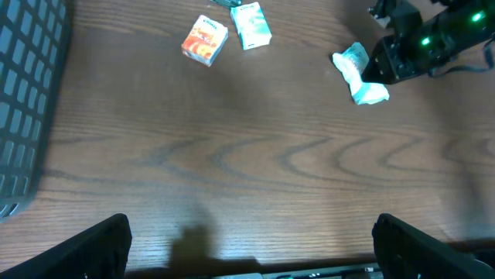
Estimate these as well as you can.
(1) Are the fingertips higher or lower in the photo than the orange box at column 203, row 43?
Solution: In the photo, the fingertips appear lower than the orange box at column 203, row 43.
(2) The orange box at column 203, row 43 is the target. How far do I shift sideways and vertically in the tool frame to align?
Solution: Go 0.075 m to the left and 0.034 m up.
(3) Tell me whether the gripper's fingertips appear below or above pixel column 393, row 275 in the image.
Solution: The gripper's fingertips appear above pixel column 393, row 275 in the image.
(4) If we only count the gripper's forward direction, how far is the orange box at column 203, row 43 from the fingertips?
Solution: 0.371 m or so.
